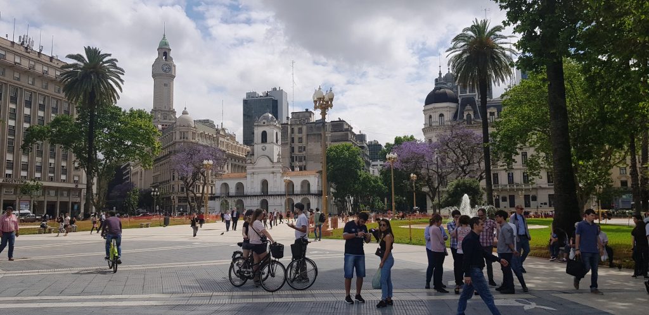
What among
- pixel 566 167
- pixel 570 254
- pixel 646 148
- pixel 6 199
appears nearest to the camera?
pixel 570 254

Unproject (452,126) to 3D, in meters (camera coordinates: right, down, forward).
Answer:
(15.79, -3.78, 55.84)

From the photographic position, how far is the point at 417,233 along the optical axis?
26859 mm

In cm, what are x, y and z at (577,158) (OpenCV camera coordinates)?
(1041, 4, 1866)

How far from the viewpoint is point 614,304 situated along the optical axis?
27.7ft

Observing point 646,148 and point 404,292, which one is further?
point 646,148

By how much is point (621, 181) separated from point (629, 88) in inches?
2866

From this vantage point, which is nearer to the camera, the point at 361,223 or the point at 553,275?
the point at 361,223

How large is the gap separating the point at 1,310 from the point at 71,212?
3042 inches

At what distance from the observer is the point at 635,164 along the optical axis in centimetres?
2609

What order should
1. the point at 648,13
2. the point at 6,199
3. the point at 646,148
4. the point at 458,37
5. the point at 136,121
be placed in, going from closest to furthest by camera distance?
1. the point at 648,13
2. the point at 646,148
3. the point at 458,37
4. the point at 136,121
5. the point at 6,199

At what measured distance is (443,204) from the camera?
47.8 meters

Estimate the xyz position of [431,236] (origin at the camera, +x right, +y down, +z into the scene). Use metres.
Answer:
(2.34, 1.73, 9.96)

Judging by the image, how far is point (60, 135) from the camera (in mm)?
52000

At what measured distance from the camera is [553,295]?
930 cm

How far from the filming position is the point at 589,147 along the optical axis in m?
17.5

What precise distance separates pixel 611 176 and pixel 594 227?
78.1 meters

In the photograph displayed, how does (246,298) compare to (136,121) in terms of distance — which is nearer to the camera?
(246,298)

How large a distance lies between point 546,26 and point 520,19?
1266 millimetres

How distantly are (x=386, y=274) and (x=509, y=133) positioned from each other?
2361cm

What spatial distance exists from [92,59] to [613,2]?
1877 inches

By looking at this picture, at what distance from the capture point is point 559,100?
16969 millimetres

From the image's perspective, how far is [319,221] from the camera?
881 inches
